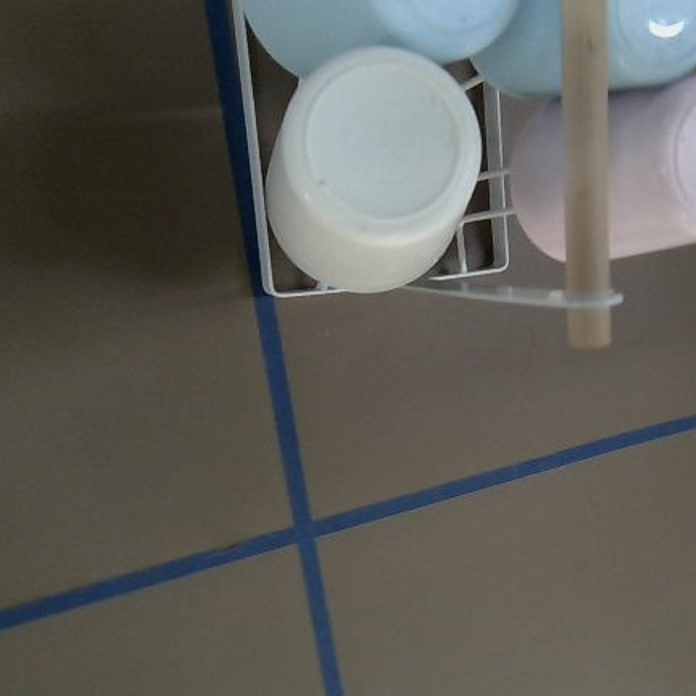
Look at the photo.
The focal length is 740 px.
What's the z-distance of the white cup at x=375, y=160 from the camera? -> Estimated at 20.9 centimeters.
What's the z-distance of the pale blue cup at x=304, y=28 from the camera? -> Estimated at 23.4 centimeters.
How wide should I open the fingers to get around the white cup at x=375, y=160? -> I'd put it at 5.7 centimeters.
